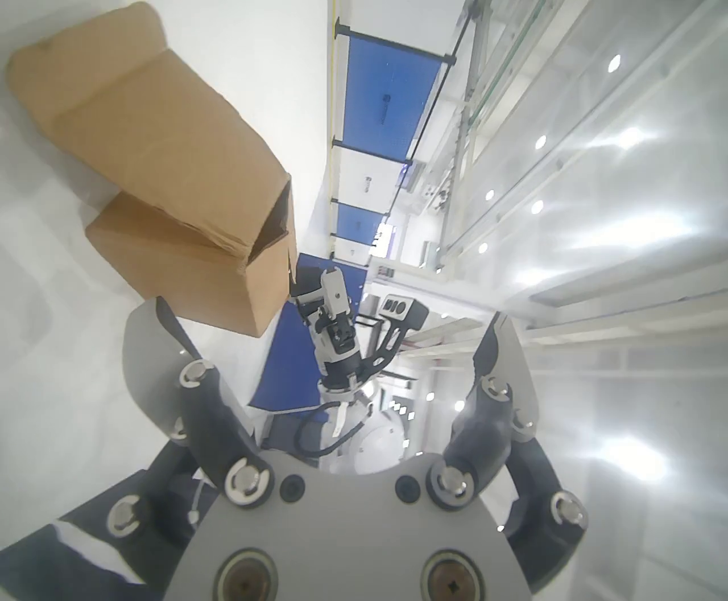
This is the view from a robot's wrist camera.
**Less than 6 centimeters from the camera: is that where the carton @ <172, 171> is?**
No.

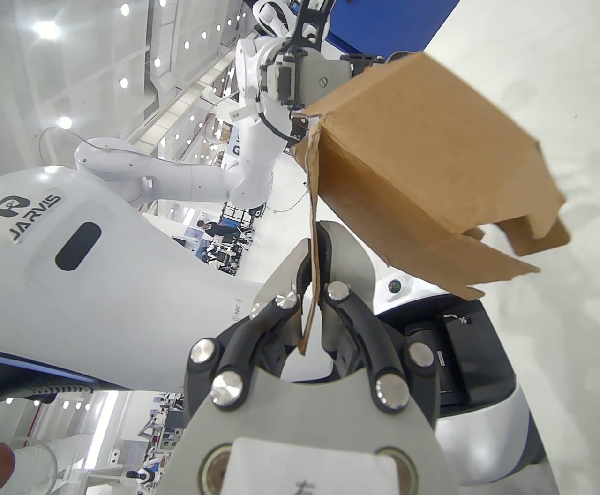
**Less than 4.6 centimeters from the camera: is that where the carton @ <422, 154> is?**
No.

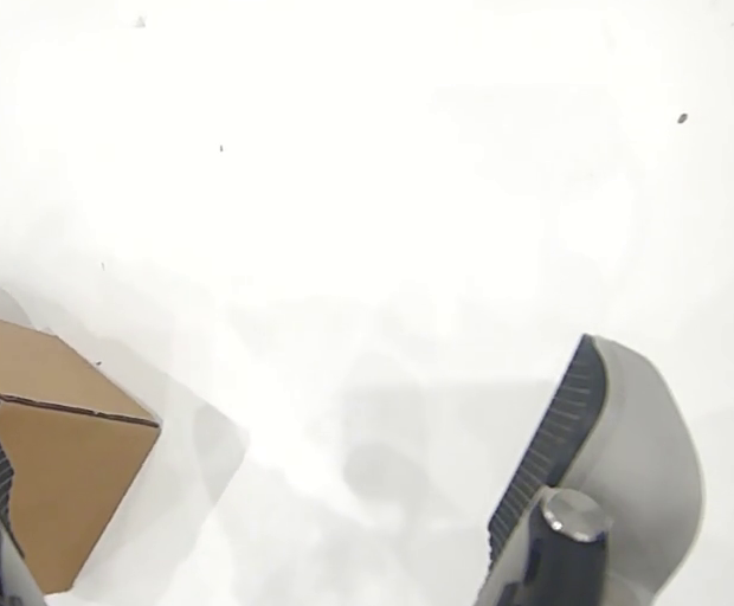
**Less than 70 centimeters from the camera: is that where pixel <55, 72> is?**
Yes.

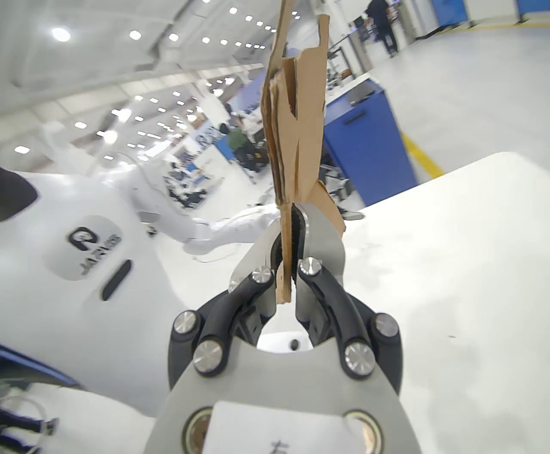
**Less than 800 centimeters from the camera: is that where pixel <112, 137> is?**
Yes.

